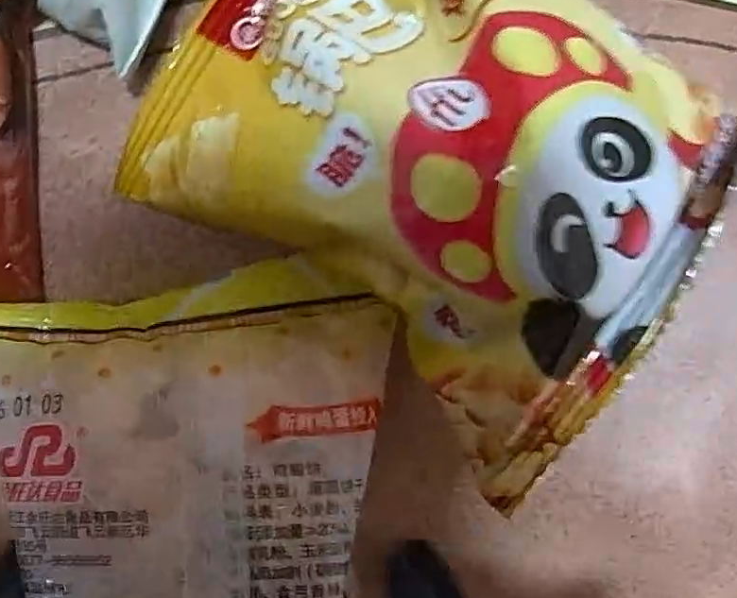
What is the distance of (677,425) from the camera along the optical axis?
0.123m

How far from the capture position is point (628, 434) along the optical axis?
122mm

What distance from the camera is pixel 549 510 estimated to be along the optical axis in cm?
12.0

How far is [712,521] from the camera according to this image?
12.4 centimetres

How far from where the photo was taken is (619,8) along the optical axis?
10.6 centimetres
